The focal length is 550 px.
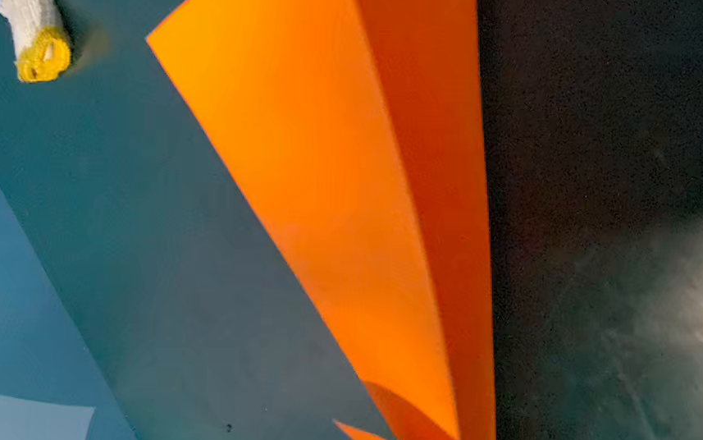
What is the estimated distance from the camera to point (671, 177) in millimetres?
99

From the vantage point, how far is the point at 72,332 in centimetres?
67.2

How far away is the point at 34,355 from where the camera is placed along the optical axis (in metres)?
0.657

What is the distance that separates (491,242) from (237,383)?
9.29 inches

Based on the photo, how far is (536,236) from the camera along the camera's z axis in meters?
0.131

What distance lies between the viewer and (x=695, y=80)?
90mm

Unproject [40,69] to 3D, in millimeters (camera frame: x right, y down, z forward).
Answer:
(-162, -76, 331)

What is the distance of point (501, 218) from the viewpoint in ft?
0.449

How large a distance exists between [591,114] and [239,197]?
16.4cm

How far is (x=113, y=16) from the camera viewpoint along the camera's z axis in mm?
265

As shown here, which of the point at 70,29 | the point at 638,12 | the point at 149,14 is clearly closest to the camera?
the point at 638,12

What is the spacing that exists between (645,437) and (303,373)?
0.541ft

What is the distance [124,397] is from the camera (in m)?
0.620

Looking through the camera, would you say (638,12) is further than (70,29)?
No

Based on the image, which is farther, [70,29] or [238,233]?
[70,29]

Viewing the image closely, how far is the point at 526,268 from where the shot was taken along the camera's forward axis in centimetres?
13.7

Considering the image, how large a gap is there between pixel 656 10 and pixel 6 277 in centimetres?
70.1

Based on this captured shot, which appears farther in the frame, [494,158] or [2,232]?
[2,232]

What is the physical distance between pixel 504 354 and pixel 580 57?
84mm

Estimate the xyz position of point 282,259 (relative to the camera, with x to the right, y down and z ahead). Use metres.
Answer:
(-0.025, 0.015, 0.235)

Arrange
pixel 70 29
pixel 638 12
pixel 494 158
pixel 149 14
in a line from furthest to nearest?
pixel 70 29 > pixel 149 14 > pixel 494 158 > pixel 638 12

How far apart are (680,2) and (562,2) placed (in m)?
0.023

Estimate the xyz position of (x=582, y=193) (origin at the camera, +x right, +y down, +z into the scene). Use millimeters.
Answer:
(52, -6, 116)
